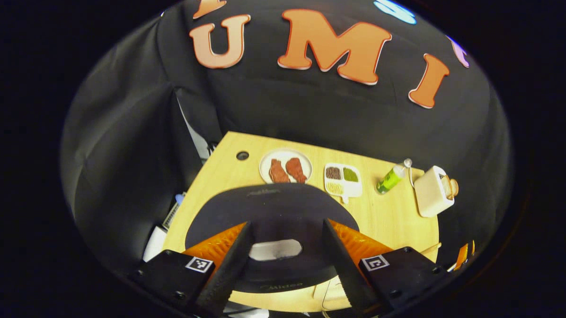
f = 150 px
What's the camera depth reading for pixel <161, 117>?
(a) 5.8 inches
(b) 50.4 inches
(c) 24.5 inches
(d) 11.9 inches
c
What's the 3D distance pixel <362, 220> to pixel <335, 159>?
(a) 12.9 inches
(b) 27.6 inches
a
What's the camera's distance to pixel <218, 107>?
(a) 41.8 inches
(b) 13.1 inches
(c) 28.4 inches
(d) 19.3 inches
c
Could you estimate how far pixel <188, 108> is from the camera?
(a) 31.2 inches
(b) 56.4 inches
a
